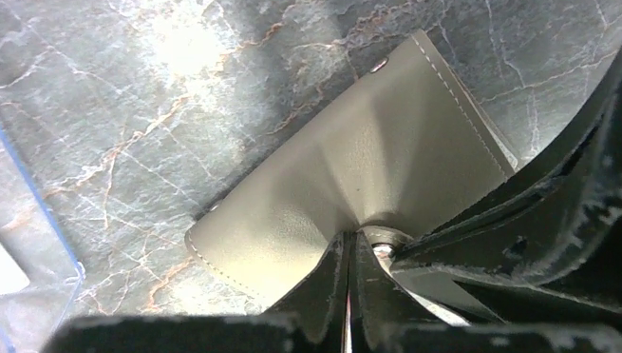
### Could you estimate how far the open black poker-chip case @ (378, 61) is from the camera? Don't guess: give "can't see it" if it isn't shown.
can't see it

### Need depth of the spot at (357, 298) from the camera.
About 8.7 cm

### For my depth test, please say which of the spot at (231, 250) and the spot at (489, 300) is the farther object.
The spot at (231, 250)

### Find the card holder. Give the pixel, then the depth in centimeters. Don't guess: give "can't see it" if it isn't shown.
(363, 163), 13.5 cm

